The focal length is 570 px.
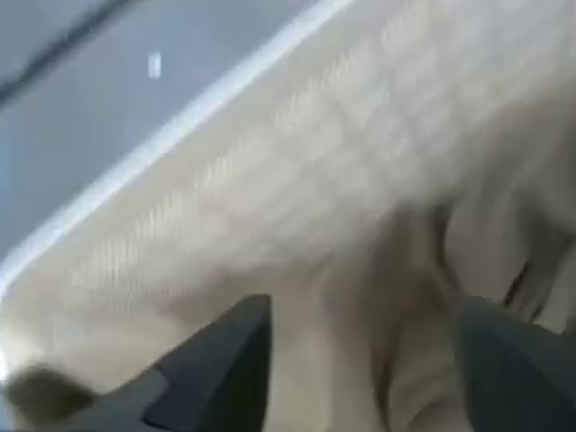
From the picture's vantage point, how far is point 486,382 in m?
0.09

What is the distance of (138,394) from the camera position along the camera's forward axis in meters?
0.07

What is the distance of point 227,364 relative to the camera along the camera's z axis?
75 mm

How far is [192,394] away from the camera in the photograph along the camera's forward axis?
0.218ft

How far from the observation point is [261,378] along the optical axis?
0.09 metres

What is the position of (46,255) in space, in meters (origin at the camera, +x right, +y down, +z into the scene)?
(-0.083, 0.013, 0.197)

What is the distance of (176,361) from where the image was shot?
0.08m

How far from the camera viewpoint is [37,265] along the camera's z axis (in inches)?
7.78

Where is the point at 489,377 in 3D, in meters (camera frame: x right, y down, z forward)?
(0.032, 0.025, 0.087)

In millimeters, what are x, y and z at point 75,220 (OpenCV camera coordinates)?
(-72, 2, 196)

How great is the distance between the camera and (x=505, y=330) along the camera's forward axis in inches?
3.37

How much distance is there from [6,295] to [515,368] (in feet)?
0.58

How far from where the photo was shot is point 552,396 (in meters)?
0.07
